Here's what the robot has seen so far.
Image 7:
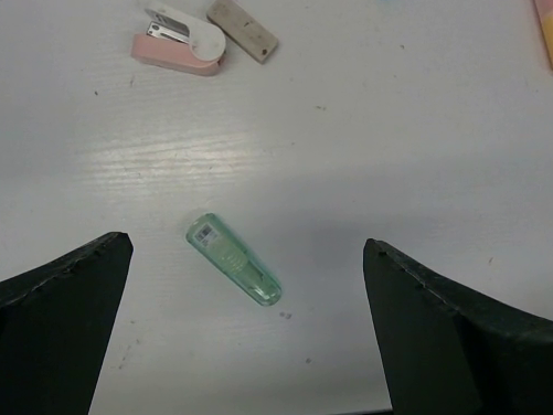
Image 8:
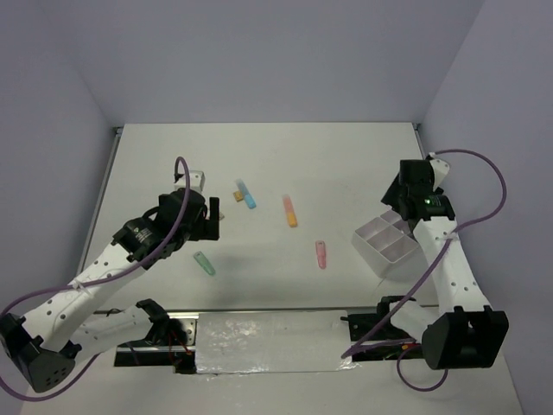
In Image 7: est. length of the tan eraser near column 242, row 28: 5.5 centimetres
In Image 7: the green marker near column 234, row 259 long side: 8.5 centimetres
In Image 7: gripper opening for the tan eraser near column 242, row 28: 2.2 centimetres
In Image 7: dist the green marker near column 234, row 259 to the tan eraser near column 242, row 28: 16.8 centimetres
